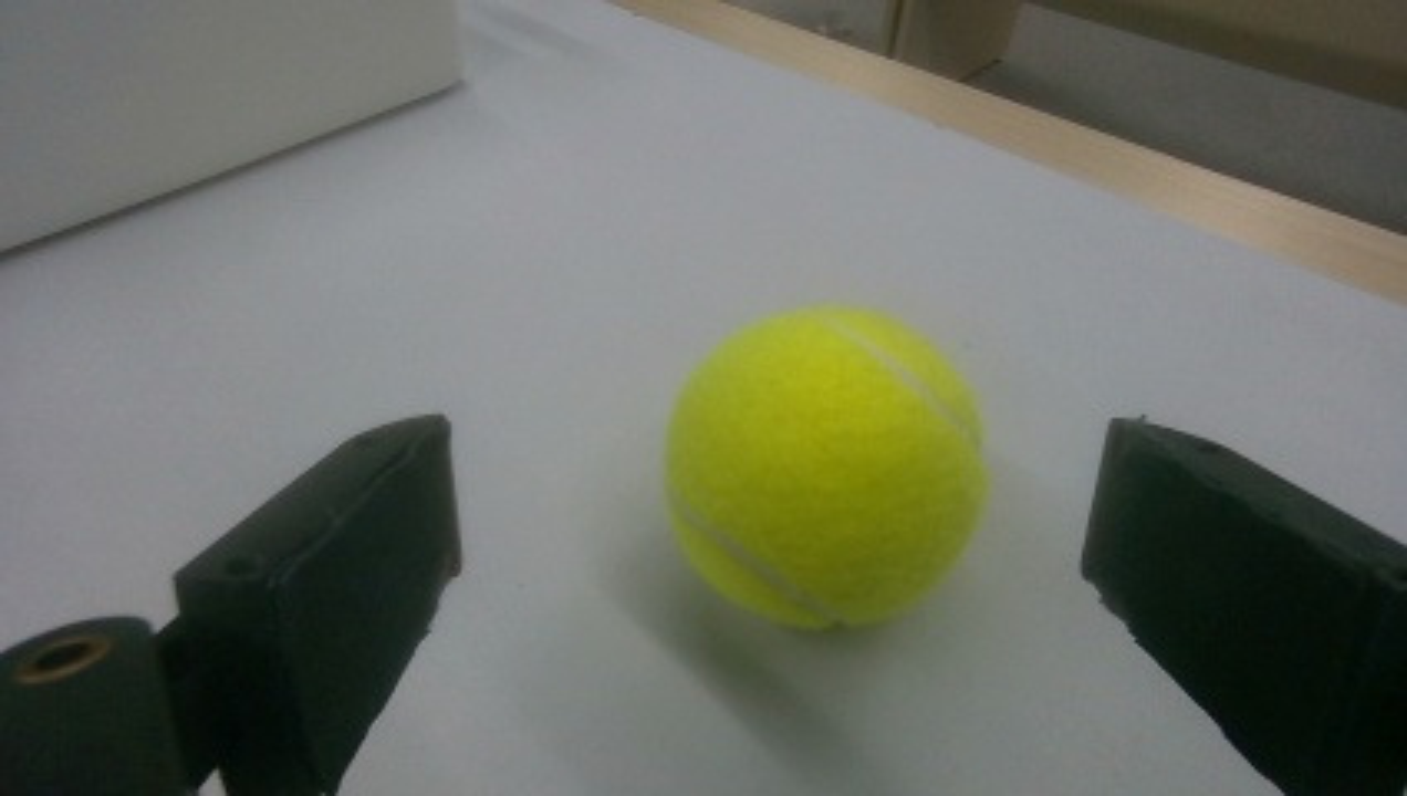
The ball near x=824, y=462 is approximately 2 inches in width.
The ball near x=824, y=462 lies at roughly 5 inches from the camera.
